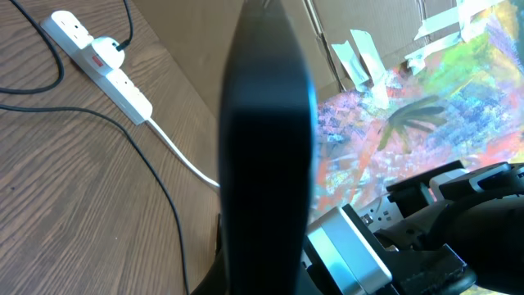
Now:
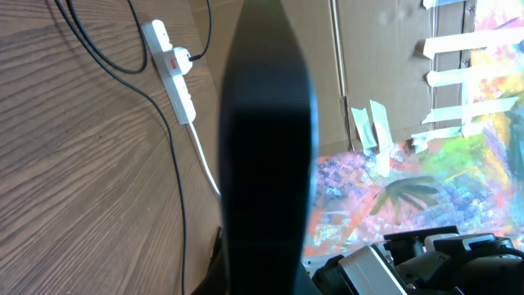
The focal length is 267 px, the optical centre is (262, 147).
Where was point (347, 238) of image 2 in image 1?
[360, 179]
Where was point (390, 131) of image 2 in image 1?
[380, 59]
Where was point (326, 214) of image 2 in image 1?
[332, 162]
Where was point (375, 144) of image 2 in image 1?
[367, 77]
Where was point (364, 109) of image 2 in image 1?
[346, 42]
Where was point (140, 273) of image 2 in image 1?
out of view
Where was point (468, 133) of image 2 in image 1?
[469, 36]
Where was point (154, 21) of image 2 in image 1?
[54, 15]
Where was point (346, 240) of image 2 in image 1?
[359, 181]
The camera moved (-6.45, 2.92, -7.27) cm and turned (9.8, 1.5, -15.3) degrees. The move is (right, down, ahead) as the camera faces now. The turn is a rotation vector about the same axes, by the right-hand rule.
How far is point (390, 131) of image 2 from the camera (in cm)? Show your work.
Same point in image 1: (380, 59)
Lens distortion: small
Corrected for the turn = (380, 59) rotated by (-9.8, -1.5, 15.3) degrees = (381, 139)
Disparity in x = 381 - 390 = -9 px, too small to triangulate
Depth ≈ 101.2 cm
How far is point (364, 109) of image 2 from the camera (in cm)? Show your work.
Same point in image 1: (346, 42)
Lens distortion: small
Corrected for the turn = (346, 42) rotated by (-9.8, -1.5, 15.3) degrees = (353, 115)
Disparity in x = 353 - 364 = -11 px
Pixels from centre = 353 - 262 = 91 px
Depth = (focal length * move right - pixels from centre * move ahead) / disparity = (267 * (-6.45) - 91 * (-7.27)) / (-11) = (-1722.15 - (-661.57)) / (-11) = -1060.58 / (-11) = 96.4 cm
